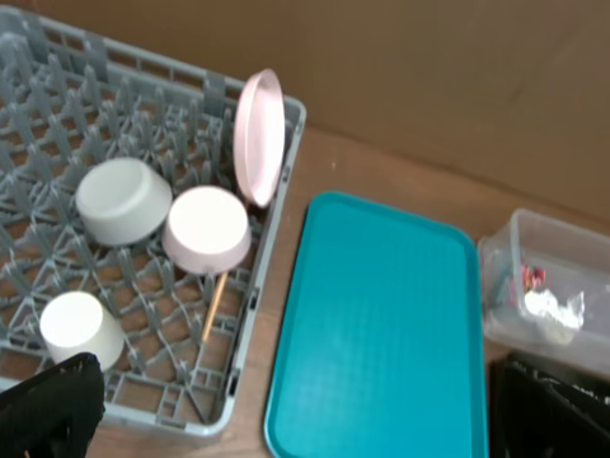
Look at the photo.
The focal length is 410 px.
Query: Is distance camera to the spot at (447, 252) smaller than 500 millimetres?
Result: no
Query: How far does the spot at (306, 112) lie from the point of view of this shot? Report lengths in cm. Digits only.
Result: 75.7
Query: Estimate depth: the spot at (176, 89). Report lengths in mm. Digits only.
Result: 656
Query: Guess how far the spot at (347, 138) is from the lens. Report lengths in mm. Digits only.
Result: 785
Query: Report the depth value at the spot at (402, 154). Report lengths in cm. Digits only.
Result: 79.9
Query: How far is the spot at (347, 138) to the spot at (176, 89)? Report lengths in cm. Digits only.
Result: 31.8
